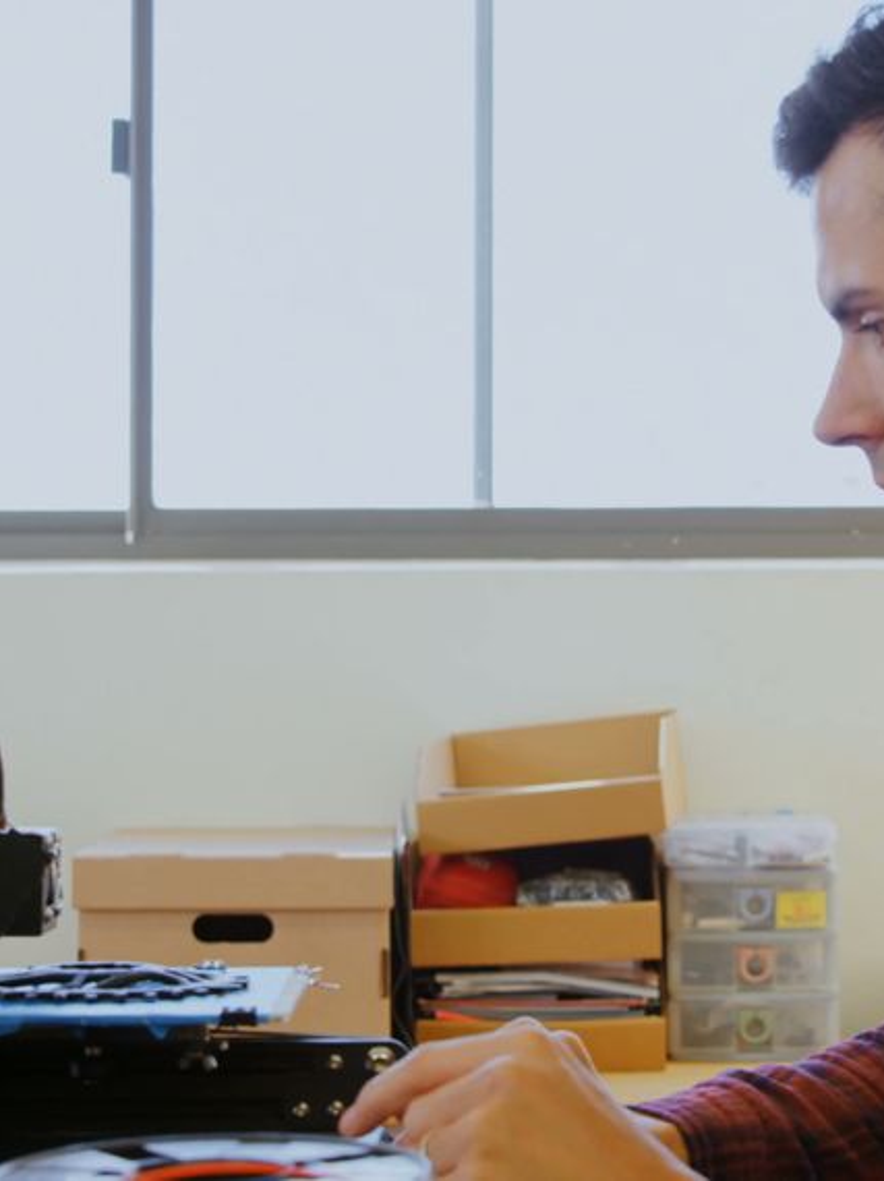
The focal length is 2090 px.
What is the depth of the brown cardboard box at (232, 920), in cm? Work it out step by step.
Edge pixels: (76, 932), (392, 932)
Real span ≈ 34.6 cm
Span in pixels = 392 − 76 = 316 px
Distance from the camera = focal length × real span ÷ span in pixels = 2090 × 34.6 ÷ 316 = 228.8 cm
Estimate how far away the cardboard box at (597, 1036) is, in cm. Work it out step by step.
Edge pixels: (416, 1044), (668, 1044)
Real span ≈ 28.9 cm
Span in pixels = 668 − 416 = 252 px
Distance from the camera = focal length × real span ÷ span in pixels = 2090 × 28.9 ÷ 252 = 239.7 cm
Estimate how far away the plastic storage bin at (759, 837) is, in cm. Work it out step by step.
Edge pixels: (661, 844), (837, 839)
Real span ≈ 21.1 cm
Span in pixels = √((837 − 661)² + (844 − 839)²) = 176 px
Distance from the camera = focal length × real span ÷ span in pixels = 2090 × 21.1 ÷ 176 = 250.6 cm
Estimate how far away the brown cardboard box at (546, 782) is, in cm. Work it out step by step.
Edge pixels: (411, 804), (681, 780)
Real span ≈ 32.8 cm
Span in pixels = √((681 − 411)² + (804 − 780)²) = 271 px
Distance from the camera = focal length × real span ÷ span in pixels = 2090 × 32.8 ÷ 271 = 253.0 cm
